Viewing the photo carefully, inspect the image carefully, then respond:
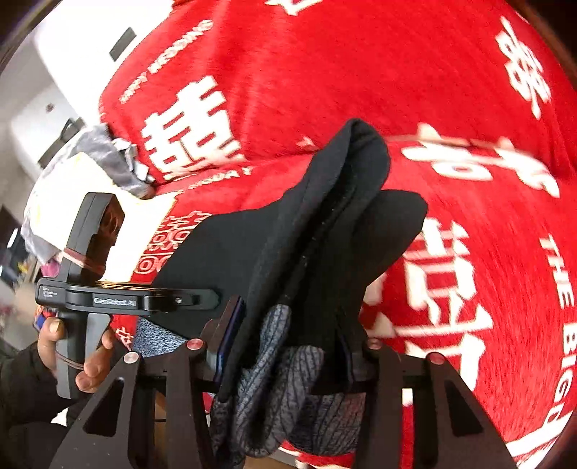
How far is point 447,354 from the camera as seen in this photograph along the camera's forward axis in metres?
0.147

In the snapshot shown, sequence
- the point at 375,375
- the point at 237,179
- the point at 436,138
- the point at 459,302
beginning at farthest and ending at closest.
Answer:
the point at 237,179
the point at 436,138
the point at 459,302
the point at 375,375

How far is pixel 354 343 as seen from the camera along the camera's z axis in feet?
0.260

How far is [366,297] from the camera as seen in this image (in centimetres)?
21.7

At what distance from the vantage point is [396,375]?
5.7 centimetres

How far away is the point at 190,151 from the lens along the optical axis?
57.2 centimetres

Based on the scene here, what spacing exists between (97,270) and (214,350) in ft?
0.594

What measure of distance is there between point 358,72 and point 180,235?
48.3 centimetres

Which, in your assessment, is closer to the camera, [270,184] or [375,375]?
[375,375]

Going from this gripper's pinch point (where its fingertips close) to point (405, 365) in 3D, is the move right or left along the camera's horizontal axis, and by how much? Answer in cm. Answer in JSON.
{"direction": "right", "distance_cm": 4.6}

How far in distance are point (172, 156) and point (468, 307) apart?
2.554 ft

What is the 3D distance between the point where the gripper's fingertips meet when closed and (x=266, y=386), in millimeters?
58

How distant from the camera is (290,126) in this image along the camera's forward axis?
0.424 meters

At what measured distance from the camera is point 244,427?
62 mm

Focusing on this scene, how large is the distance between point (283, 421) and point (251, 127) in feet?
1.758

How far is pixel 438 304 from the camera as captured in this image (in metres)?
0.178

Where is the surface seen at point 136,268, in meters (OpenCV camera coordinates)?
(-0.338, 0.054, 0.429)

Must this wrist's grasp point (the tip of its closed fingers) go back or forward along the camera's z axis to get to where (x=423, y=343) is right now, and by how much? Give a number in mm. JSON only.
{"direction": "forward", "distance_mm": 35}

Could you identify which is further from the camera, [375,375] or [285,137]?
[285,137]

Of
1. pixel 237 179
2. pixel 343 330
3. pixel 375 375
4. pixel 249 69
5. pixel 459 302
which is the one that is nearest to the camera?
pixel 375 375

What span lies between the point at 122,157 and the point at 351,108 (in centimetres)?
77.5

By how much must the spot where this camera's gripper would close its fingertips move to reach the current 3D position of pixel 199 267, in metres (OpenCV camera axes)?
(-0.090, -0.013, 0.093)

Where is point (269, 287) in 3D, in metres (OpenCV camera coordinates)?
(-0.006, 0.018, 0.094)

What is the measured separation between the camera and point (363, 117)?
349 millimetres

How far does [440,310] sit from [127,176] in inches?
35.53

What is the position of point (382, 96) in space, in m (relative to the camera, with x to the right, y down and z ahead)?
(0.175, -0.265, 0.301)
